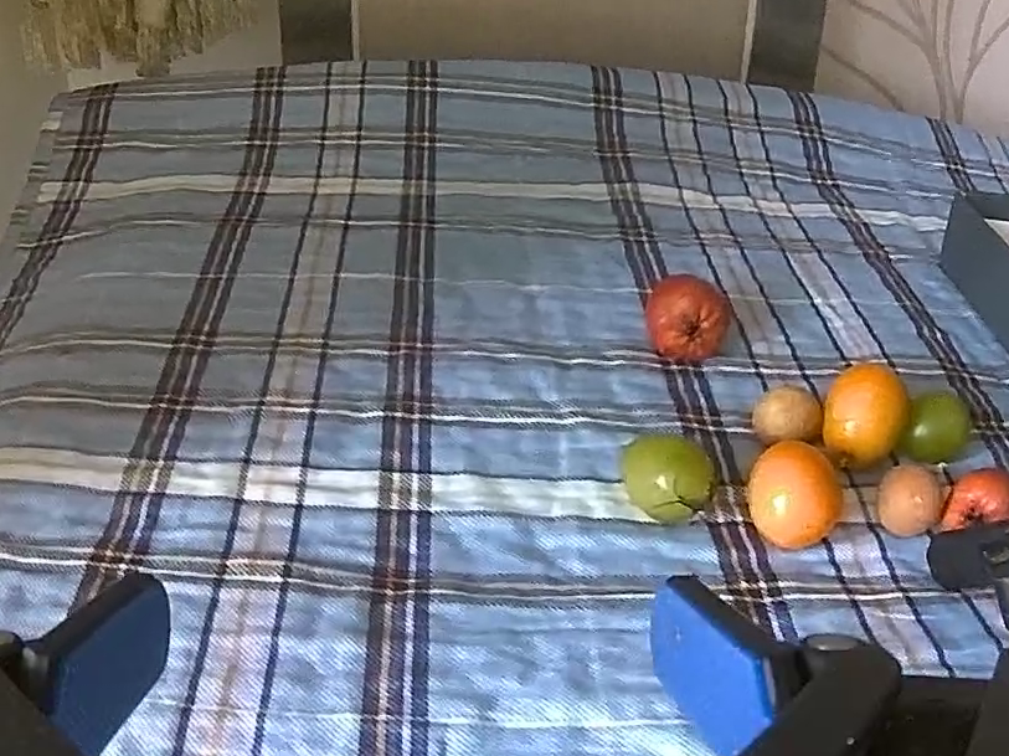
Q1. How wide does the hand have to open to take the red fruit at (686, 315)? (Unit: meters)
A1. 0.033 meters

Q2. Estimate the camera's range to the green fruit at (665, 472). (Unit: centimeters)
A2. 27.5 centimeters

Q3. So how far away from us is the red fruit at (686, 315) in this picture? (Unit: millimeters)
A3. 343 millimeters

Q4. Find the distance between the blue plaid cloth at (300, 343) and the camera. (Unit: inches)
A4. 14.3 inches

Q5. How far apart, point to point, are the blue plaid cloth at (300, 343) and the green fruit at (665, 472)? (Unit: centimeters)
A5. 15.6 centimeters

